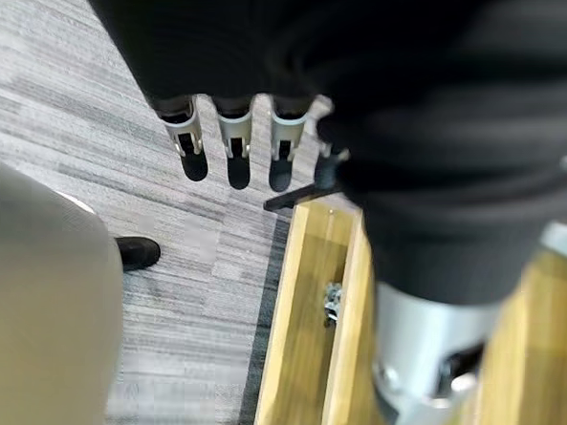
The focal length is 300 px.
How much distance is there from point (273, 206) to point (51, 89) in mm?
472

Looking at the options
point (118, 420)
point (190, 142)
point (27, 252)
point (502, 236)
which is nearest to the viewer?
point (502, 236)

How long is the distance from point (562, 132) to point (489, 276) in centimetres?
2.2

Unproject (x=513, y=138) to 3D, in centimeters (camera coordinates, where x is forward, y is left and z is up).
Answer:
(4.1, -3.1, 1.0)

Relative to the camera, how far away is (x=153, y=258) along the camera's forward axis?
1.935 ft

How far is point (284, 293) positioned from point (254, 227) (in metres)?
0.182

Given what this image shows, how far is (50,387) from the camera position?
134 millimetres

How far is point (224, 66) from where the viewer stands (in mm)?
76

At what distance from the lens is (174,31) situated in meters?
0.065

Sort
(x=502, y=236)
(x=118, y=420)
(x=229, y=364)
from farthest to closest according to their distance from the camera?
(x=229, y=364)
(x=118, y=420)
(x=502, y=236)

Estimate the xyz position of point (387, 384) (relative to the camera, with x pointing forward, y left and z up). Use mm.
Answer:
(59, -21, -35)

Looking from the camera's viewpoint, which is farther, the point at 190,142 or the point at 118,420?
the point at 118,420

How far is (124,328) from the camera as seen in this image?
57.1cm

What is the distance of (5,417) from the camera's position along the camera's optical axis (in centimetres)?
10.8

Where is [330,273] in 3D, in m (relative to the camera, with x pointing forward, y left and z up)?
(0.677, -0.108, -0.141)

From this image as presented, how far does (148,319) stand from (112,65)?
50.7cm

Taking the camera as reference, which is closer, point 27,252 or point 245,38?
point 245,38

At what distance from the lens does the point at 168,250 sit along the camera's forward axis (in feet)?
2.049

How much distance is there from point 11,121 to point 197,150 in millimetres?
563

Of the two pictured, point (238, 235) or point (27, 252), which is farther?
point (238, 235)

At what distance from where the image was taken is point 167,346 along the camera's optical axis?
603 millimetres

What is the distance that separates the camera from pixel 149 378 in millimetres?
580

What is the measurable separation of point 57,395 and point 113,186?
52.0 cm
